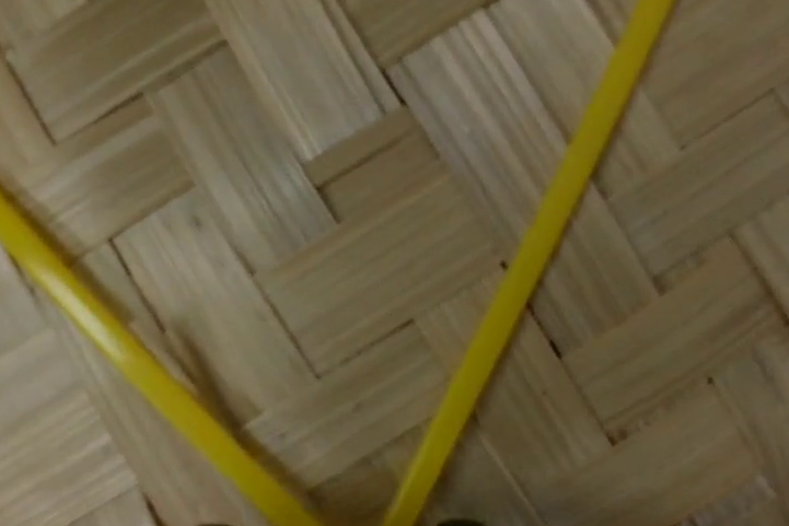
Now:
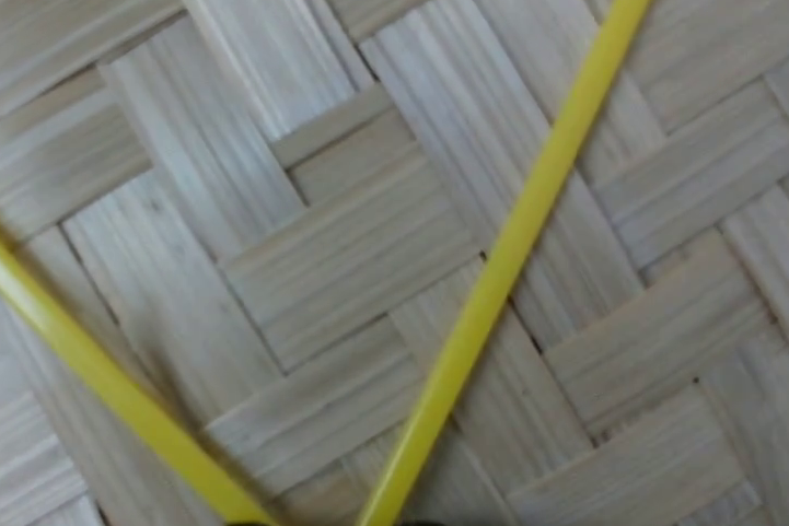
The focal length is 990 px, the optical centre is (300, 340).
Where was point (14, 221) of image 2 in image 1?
moved
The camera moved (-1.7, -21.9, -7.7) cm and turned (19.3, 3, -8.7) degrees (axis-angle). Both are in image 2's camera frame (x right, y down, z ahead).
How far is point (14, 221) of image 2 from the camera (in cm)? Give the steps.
Same point in image 1: it moved, so can't triangulate
Estimated depth: about 11.9 cm
